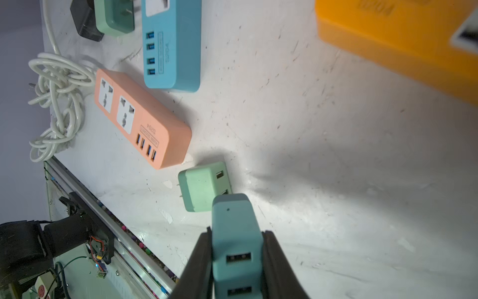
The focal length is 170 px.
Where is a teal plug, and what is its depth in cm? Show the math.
Position in the image: (113, 11)
Opposite edges: (95, 18), (133, 18)
Size in pixels = 133 − 95 = 38 px
True size ≈ 4.8 cm
Depth = focal length × true size ÷ size in pixels = 170 × 4.8 ÷ 38 = 21.5 cm
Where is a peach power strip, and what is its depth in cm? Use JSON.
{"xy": [158, 134], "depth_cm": 17.4}
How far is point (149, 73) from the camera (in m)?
0.170
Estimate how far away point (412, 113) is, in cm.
9.9
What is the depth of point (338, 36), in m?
0.097
